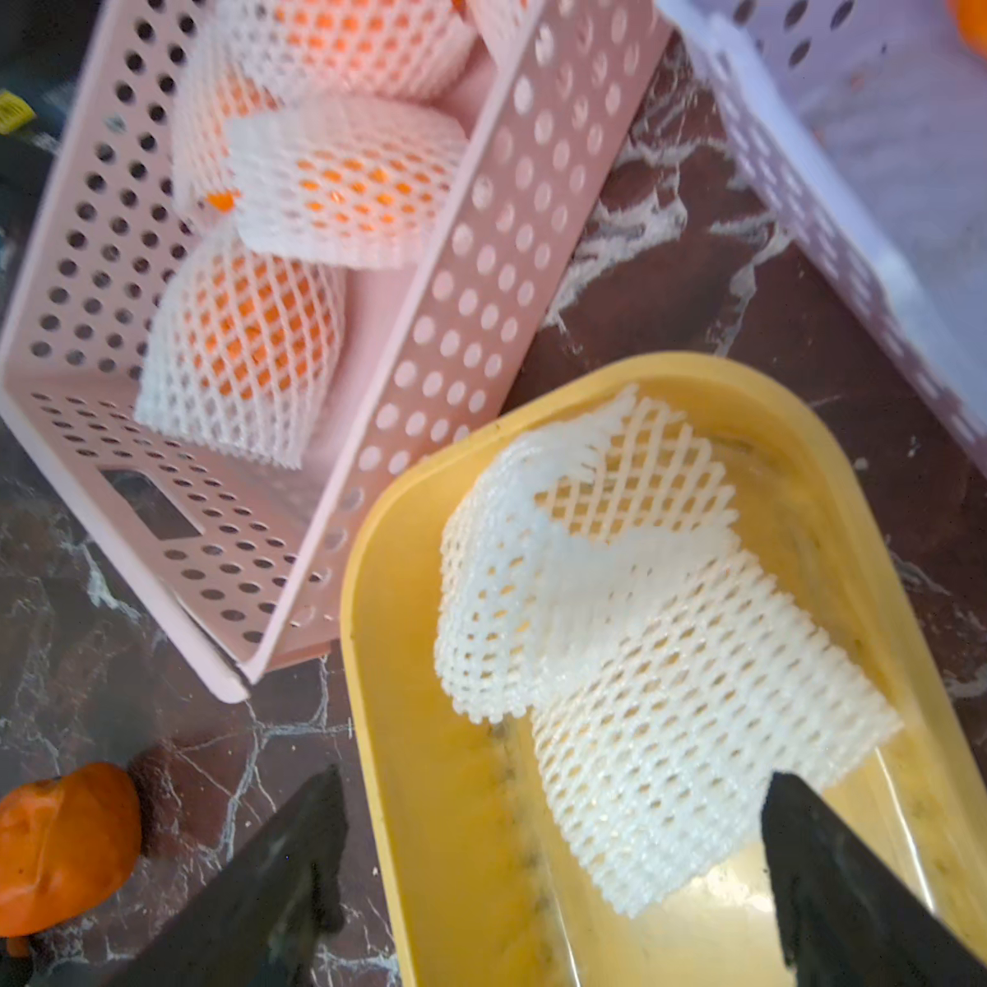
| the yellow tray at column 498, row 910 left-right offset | 0.7 in to the left |
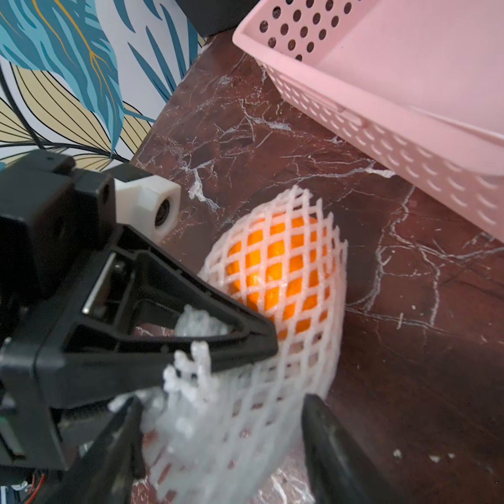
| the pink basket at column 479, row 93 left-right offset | 6.5 in to the right |
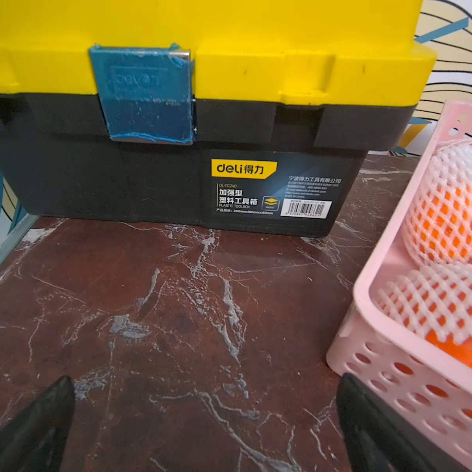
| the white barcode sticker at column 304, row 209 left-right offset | 3.6 in to the right |
